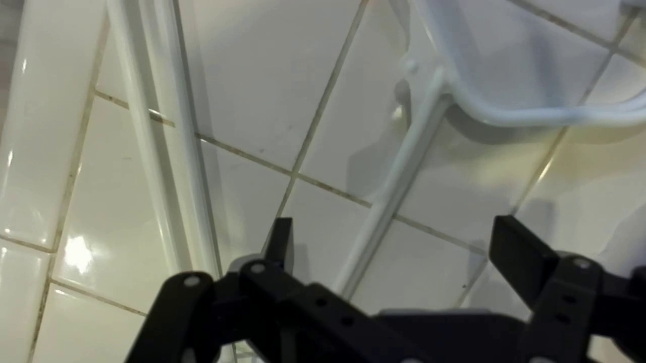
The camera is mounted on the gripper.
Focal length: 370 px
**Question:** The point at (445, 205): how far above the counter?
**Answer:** 0 mm.

